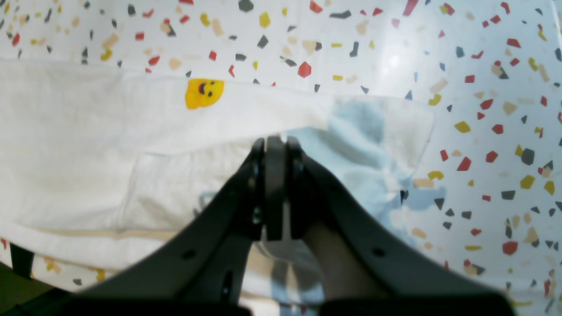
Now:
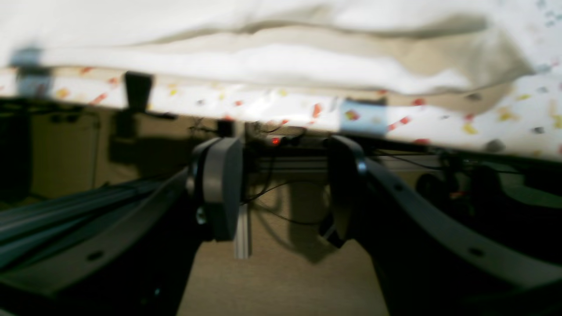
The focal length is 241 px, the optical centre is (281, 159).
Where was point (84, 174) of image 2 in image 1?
hidden
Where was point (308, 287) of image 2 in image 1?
out of view
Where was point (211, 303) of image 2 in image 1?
out of view
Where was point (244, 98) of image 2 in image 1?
hidden
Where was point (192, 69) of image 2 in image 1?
[64, 257]
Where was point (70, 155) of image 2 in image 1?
hidden
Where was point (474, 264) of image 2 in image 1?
on the gripper
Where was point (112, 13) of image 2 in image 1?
out of view
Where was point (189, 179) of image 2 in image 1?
on the gripper
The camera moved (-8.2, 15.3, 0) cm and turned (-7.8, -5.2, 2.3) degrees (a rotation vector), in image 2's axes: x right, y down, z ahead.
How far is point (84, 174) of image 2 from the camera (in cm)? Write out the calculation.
Same point in image 1: hidden, so can't triangulate
Depth by eye ≈ 122.9 cm
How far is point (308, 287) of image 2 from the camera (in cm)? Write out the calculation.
Same point in image 1: out of view, so can't triangulate
Depth by eye ≈ 111.3 cm
